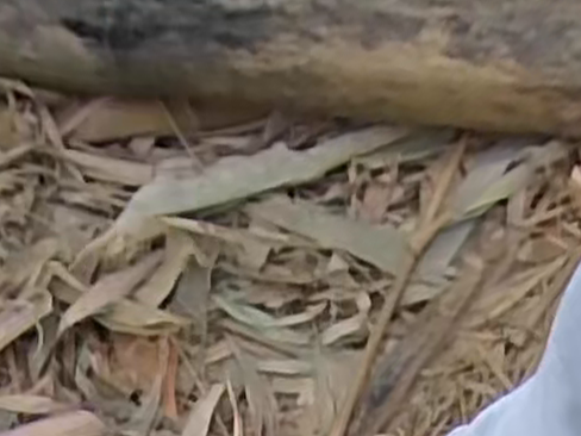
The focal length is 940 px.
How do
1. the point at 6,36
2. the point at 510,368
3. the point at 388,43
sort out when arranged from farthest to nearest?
the point at 6,36
the point at 388,43
the point at 510,368

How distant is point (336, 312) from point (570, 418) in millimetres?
486

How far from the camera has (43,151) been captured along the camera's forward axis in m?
0.934

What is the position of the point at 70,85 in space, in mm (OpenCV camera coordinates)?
(-222, -134, 942)

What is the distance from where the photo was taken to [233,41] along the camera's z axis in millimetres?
851

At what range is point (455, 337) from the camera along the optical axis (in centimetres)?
77.3

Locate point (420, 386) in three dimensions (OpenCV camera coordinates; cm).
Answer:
(10.2, 13.2, 74.4)

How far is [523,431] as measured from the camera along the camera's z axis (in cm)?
34.3

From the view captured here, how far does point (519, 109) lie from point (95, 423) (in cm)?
43.5

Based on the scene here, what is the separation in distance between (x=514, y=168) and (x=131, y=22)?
1.276ft

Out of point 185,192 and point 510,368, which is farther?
point 185,192

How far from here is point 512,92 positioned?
0.788 meters

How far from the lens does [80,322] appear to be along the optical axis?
810 mm

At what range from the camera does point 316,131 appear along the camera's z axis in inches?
35.86

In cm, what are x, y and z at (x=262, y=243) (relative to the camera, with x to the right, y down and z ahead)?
(-2.5, 2.3, 83.7)

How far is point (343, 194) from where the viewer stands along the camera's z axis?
0.872 meters

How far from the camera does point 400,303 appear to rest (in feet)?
2.606

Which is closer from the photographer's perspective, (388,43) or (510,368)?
(510,368)

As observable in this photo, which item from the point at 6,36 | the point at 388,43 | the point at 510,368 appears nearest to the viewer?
the point at 510,368

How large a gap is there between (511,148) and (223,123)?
0.968 ft

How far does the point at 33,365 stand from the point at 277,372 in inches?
8.10

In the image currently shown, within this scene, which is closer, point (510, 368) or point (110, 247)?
point (510, 368)

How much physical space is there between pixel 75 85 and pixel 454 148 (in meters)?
0.382
